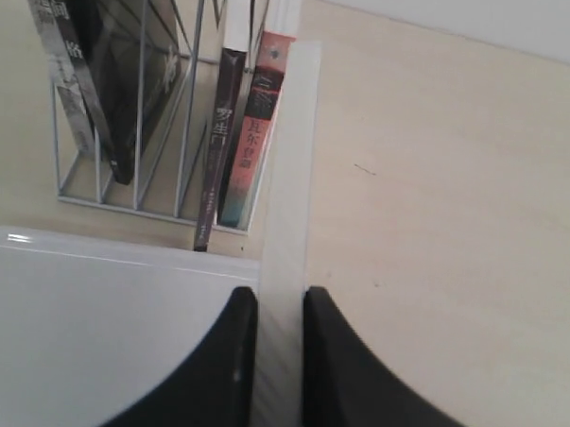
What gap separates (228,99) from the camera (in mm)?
253

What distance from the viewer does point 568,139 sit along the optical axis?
0.514 metres

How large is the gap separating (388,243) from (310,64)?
29.8 cm

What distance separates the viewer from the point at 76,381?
1.053 ft

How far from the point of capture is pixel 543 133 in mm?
514

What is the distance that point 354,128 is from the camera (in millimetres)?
480

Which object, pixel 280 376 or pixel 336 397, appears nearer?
pixel 336 397

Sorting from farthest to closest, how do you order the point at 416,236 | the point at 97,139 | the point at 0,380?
1. the point at 416,236
2. the point at 97,139
3. the point at 0,380

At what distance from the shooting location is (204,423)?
63 millimetres

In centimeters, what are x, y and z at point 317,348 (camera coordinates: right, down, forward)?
(0.6, 2.6, 9.2)

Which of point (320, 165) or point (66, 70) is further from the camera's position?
point (320, 165)

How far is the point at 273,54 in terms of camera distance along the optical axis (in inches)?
9.14

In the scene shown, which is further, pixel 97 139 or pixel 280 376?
pixel 97 139

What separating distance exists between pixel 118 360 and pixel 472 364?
26.8 centimetres

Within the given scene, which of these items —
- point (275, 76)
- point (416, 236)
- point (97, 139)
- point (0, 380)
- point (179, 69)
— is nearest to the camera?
point (275, 76)

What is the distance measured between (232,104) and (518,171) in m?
0.351

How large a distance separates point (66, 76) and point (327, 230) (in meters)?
0.239

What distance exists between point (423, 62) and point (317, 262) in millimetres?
295

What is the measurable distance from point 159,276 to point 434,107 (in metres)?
0.342

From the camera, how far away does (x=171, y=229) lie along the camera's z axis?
1.292 ft

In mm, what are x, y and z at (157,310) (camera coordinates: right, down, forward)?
(-96, 73, 353)

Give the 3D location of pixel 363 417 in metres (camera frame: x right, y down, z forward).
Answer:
(0.011, 0.028, 0.067)

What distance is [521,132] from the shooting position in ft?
1.673
